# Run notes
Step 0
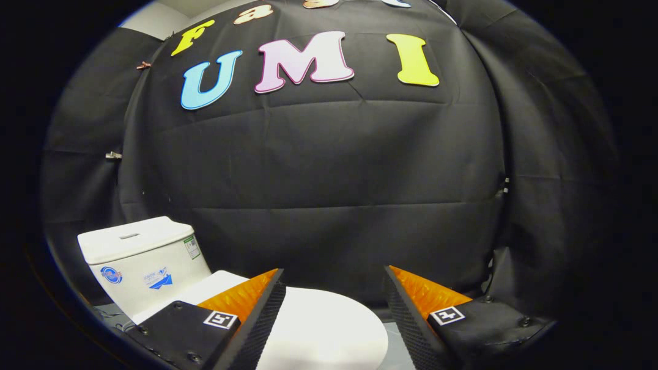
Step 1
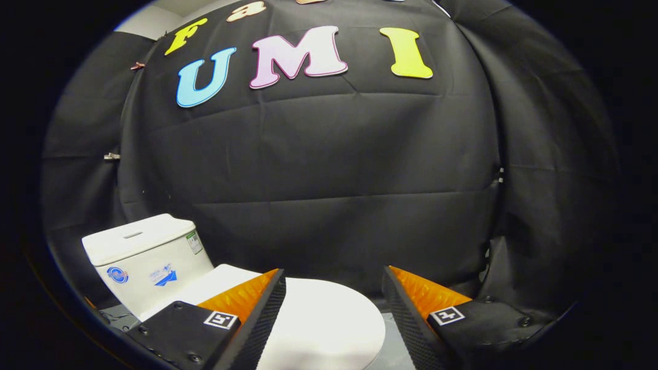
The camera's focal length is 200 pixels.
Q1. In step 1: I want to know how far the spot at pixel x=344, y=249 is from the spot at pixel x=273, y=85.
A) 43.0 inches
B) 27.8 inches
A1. B

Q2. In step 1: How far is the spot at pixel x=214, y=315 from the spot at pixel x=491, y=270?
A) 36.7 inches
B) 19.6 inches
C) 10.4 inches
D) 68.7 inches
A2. A

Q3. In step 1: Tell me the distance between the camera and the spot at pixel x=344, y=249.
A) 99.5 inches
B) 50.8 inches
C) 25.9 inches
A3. C

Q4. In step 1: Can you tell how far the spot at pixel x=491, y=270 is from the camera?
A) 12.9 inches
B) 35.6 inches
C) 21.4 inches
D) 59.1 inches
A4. C

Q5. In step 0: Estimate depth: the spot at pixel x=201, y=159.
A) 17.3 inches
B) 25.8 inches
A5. B

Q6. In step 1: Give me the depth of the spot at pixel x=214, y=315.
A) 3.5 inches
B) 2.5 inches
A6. B

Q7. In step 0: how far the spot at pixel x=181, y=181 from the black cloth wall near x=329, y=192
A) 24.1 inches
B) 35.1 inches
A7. A

